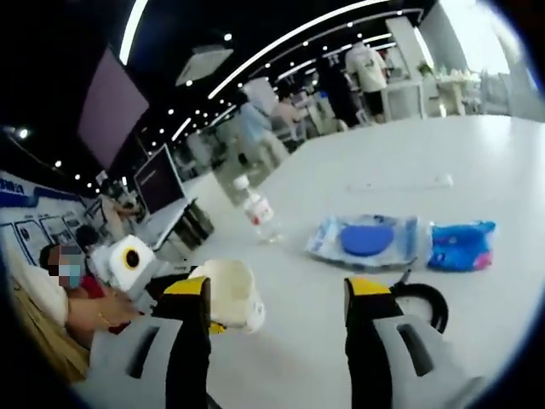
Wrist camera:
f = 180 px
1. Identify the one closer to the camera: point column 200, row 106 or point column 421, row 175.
Point column 421, row 175.
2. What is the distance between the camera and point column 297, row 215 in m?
0.49 metres.
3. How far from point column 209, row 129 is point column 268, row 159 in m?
2.52 metres.
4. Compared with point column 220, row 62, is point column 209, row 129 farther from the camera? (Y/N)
Y.
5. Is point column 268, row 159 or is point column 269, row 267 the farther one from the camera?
Point column 268, row 159.
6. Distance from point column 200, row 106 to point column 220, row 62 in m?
1.84 metres.
